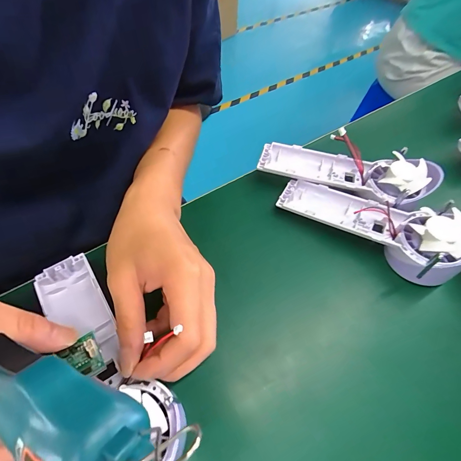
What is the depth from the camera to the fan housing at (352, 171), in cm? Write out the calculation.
Edge pixels: (265, 144), (434, 191)
True size across the line of sight ≈ 18.4 cm
Apparent size = √((434 - 265)² + (191 - 144)²) = 175 px
Focal length ≈ 280 px
Depth = focal length × true size / apparent size = 280 × 18.4 / 175 = 29.4 cm
